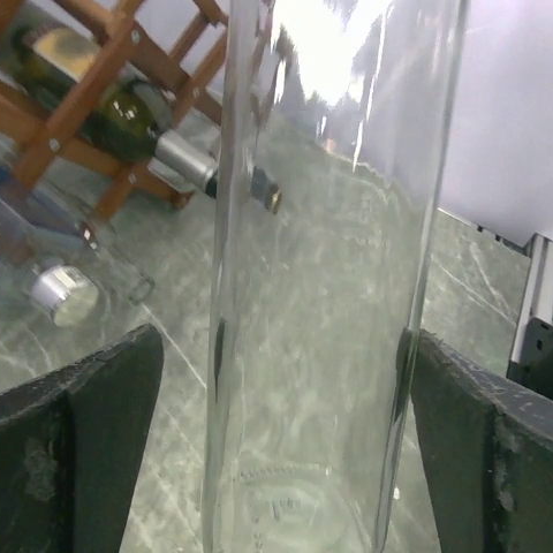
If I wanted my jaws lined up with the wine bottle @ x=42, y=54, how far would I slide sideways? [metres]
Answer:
0.221m left.
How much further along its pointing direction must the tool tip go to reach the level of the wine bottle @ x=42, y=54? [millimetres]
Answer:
Around 332mm.
